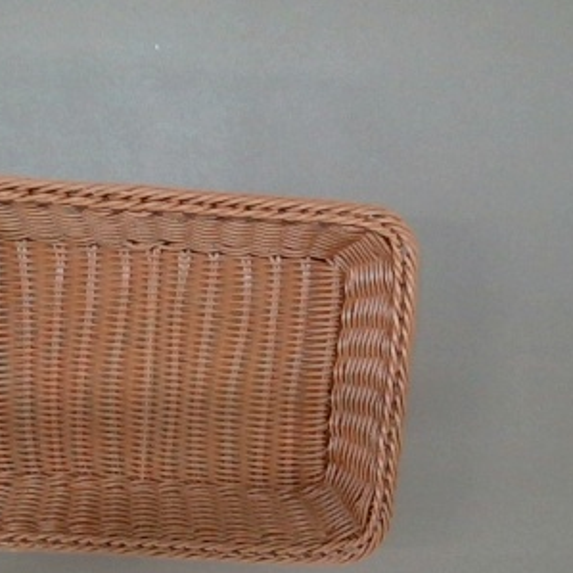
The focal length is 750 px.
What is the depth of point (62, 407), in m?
0.543
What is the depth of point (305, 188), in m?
0.524
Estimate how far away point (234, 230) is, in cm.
49.6
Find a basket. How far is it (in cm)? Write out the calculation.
Position in the image: (150, 372)
Edges: (128, 552), (152, 189)
Size in the image = √((152 − 128)² + (552 − 189)²) = 364 px
True size ≈ 23.9 cm
Depth = focal length × true size / size in the image = 750 × 23.9 / 364 = 49.2 cm
